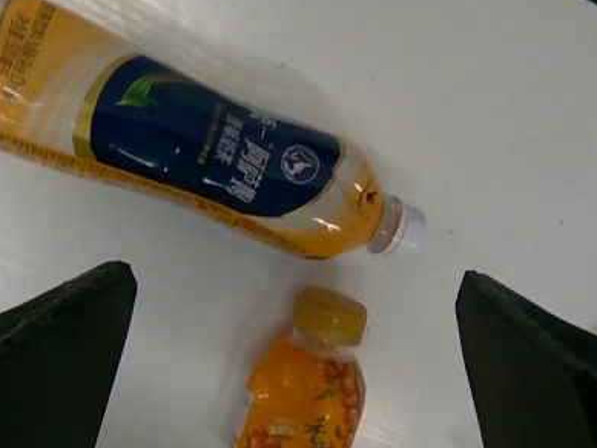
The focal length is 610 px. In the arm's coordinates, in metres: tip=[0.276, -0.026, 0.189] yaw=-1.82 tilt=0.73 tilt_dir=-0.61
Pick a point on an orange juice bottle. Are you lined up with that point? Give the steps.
Orange juice bottle: at (306, 387)
Going straight down, the gripper lands at: (222, 192)
Error right in the image ≈ 0.041 m
Error up in the image ≈ -0.105 m
Image right, in the arm's axes = (cos(yaw), sin(yaw)) = (cos(-1.82), sin(-1.82)) = (-0.247, -0.969)
Image up, in the arm's axes = (-sin(yaw), cos(yaw)) = (0.969, -0.247)
Move = error right × image right + error up × image up = 0.041 × (-0.247, -0.969) + (-0.105) × (0.969, -0.247) = (-0.112, -0.014) m
Goal = tip + move = (0.276, -0.026) + (-0.112, -0.014) = (0.164, -0.040) m
Distance to move = √((-0.112)² + (-0.014)²) = 0.113 m
Lined up (within 0.02 m)? 0.113 ≥ 0.02, so no
